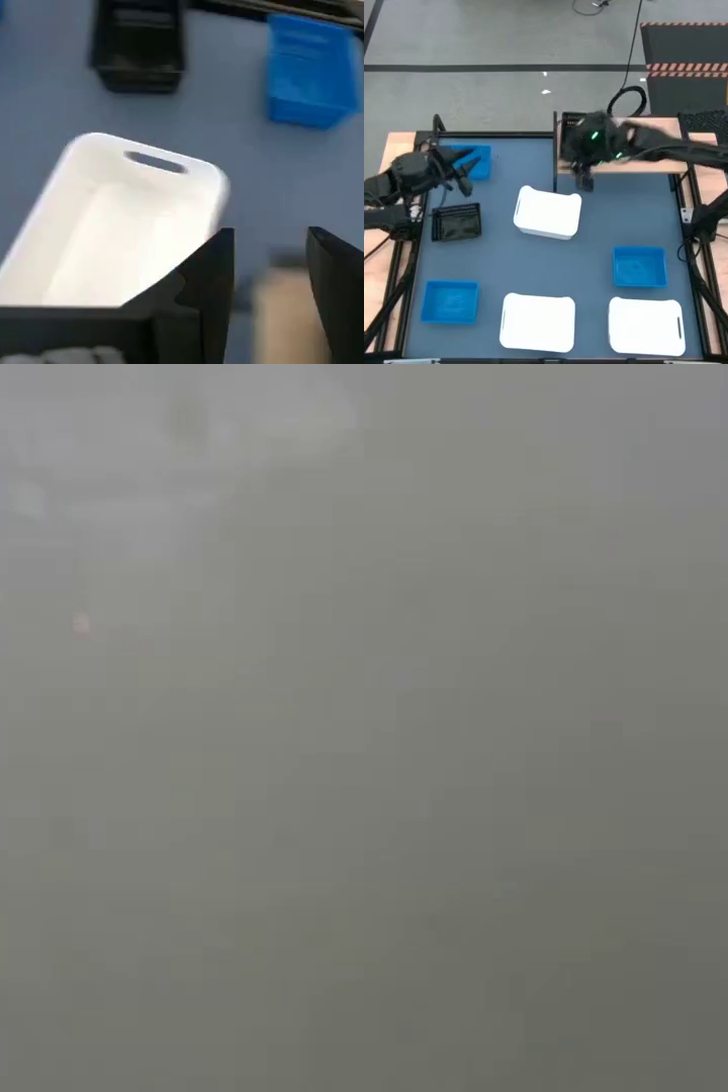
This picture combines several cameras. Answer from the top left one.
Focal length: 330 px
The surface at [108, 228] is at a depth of 35.6 cm.
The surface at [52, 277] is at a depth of 33.0 cm.
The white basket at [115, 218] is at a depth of 36.1 cm.
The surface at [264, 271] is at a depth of 33.9 cm.
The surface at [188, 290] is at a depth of 6.4 cm.
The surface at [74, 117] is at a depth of 42.1 cm.
